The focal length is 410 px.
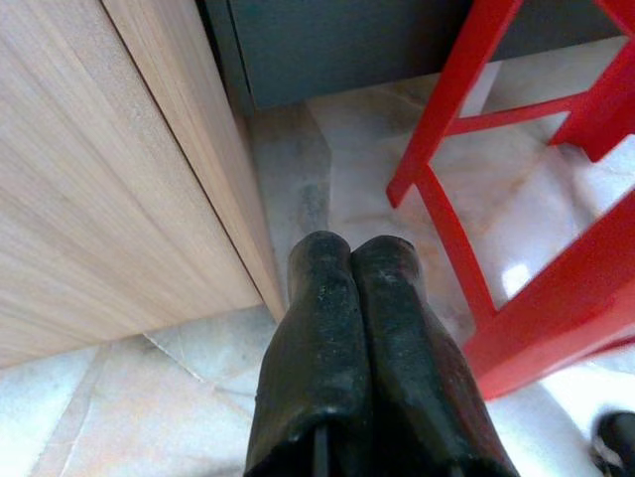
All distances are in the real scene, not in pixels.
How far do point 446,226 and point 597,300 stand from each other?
0.745ft

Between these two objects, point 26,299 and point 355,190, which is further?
point 355,190

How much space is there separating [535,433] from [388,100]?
1.973ft

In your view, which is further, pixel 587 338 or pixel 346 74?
pixel 346 74

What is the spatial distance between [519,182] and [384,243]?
2.186 feet

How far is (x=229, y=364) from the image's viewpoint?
0.550 metres

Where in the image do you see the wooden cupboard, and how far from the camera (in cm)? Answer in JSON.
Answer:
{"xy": [90, 198], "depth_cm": 23.3}

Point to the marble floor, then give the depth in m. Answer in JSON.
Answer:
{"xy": [178, 398], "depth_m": 0.535}

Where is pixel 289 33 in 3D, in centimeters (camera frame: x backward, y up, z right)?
(-36.8, 18.1, -2.5)

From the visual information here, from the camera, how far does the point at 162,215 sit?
0.265m

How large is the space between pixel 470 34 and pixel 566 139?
426 mm

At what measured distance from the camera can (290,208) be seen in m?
0.666

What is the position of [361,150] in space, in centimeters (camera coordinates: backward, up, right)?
(-72.8, 14.9, 8.0)

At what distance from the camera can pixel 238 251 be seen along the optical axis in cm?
34.0

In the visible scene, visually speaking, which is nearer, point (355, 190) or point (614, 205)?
point (614, 205)

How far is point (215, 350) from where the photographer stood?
1.837 feet

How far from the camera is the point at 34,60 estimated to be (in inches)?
6.05

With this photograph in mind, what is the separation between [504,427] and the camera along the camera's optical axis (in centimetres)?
49.5

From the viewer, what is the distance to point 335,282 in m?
0.072
